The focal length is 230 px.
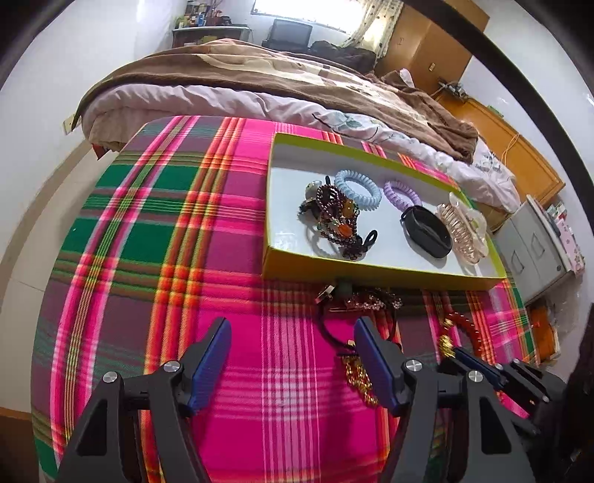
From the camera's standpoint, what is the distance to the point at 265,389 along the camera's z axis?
0.113 m

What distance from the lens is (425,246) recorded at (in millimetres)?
202

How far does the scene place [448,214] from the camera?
0.758ft

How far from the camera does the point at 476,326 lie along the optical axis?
6.92 inches

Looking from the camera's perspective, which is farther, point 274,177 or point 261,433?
point 274,177

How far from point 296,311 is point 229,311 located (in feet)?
0.139

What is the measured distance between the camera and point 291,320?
140 mm

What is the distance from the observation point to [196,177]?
18.8 cm

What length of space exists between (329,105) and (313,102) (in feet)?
0.164

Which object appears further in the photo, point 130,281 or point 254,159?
point 254,159

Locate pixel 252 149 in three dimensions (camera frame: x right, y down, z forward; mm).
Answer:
(-47, -124, 234)

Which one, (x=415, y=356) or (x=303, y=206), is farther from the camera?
(x=303, y=206)

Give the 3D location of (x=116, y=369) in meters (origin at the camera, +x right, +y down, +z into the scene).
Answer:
(-0.104, 0.064, 0.091)

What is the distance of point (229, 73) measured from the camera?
0.534 m

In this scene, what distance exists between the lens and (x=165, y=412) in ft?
0.167

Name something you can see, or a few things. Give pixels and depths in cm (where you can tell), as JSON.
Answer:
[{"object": "red bracelet", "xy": [470, 327]}, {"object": "purple coil tie", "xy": [399, 191]}, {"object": "tray", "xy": [371, 266], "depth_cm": 13.6}, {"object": "black band", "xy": [427, 230]}, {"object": "blue coil tie", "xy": [358, 190]}, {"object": "dark cord", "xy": [327, 332]}]

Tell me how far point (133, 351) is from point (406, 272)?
0.602 ft

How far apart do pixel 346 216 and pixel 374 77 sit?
2.090 m
